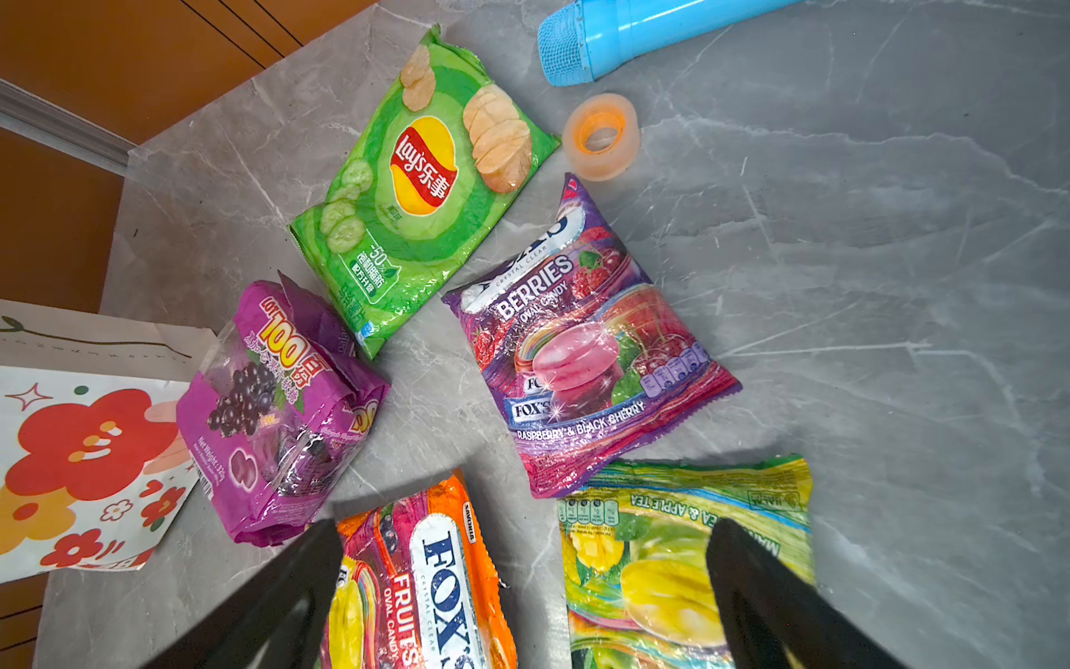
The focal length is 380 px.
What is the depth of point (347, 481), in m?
0.313
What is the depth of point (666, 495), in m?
0.201
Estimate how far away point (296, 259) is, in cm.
39.1
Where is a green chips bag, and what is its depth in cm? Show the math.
Location: (447, 154)
Edges: (331, 292), (495, 85)
Span in pixels = √((495 - 331)² + (292 - 85)²) = 264 px
Physical span ≈ 20.8 cm
Distance from the camera = focal length · physical span / span in pixels = 380 · 20.8 / 264 = 29.9 cm
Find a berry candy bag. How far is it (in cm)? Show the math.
Location: (596, 365)
Edges: (499, 266), (641, 445)
Span in pixels = √((641 - 499)² + (445 - 266)²) = 228 px
Physical span ≈ 13.1 cm
Distance from the camera = focal length · physical span / span in pixels = 380 · 13.1 / 228 = 21.8 cm
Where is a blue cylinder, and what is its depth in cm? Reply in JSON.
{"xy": [592, 35], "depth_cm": 24.6}
